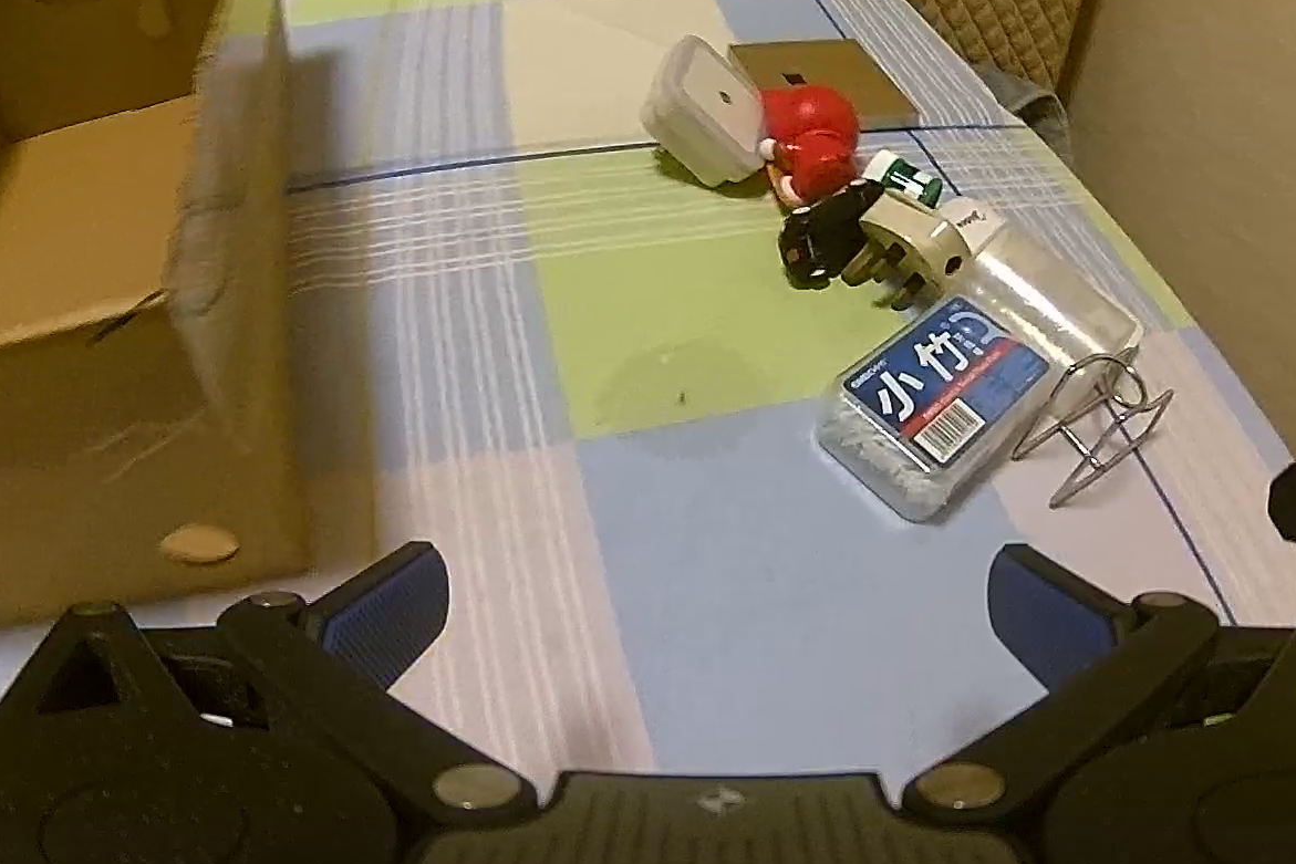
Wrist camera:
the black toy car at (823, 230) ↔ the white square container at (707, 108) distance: 0.083m
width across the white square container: 0.067m
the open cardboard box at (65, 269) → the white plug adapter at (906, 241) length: 0.395m
